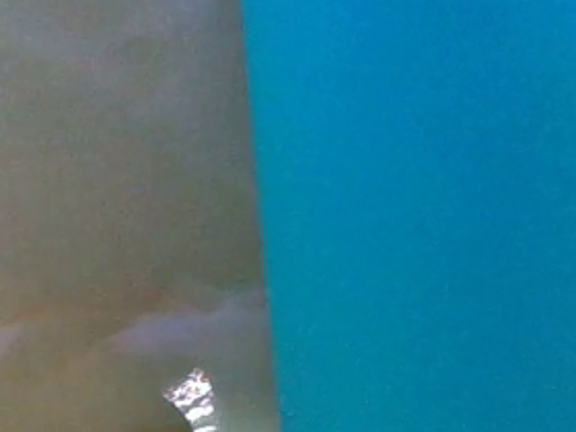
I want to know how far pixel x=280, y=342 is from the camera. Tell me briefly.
Looking through the camera, pixel x=280, y=342 is about 9.6 cm away.
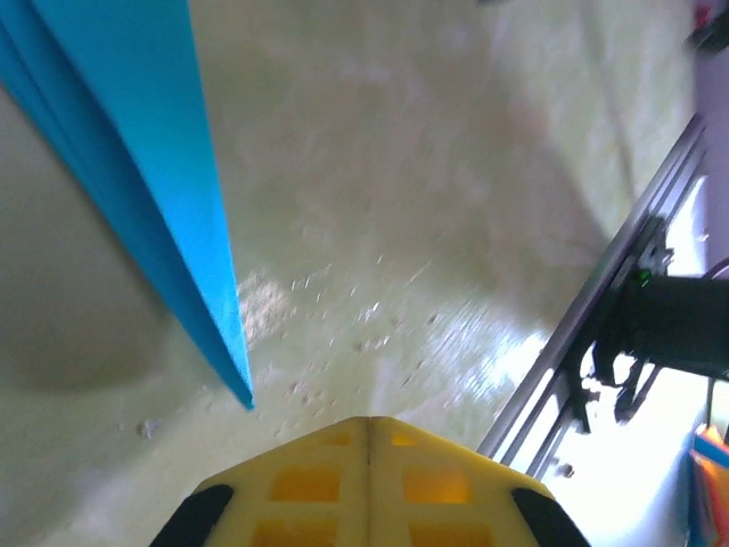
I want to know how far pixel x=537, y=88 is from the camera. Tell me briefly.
Looking through the camera, pixel x=537, y=88 is about 21.9 cm away.
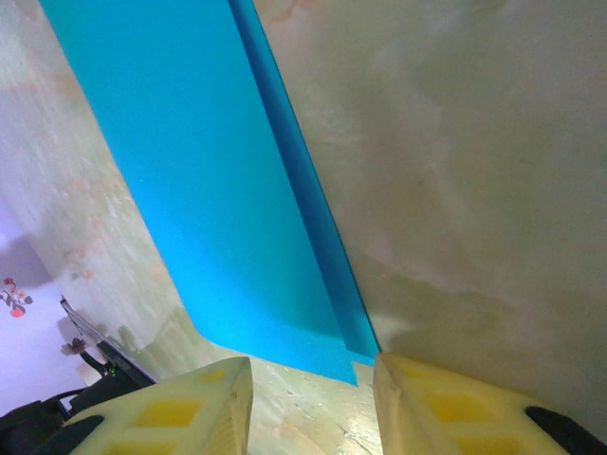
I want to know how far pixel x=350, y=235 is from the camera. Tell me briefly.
Looking through the camera, pixel x=350, y=235 is about 8.3 cm away.
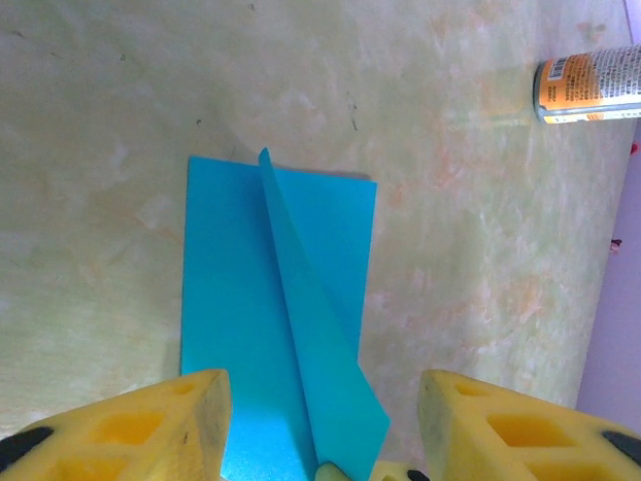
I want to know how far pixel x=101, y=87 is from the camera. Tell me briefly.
Looking through the camera, pixel x=101, y=87 is about 11.4 cm away.
